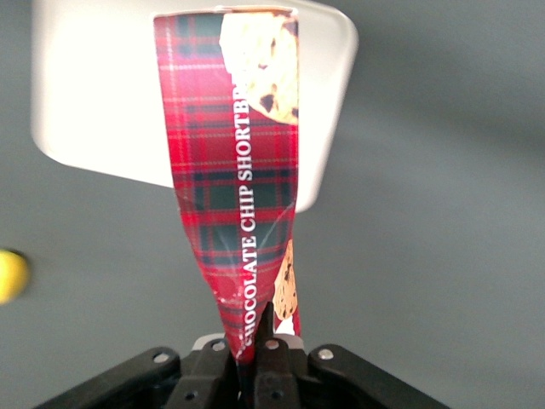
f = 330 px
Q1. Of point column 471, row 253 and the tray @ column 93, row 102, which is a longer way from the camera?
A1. point column 471, row 253

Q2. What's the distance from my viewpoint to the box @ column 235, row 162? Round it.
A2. approx. 0.10 m

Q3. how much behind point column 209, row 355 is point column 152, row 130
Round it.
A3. approx. 0.32 m

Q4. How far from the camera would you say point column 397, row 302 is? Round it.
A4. approx. 0.51 m

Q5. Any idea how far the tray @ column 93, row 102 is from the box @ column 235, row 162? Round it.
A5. approx. 0.41 m

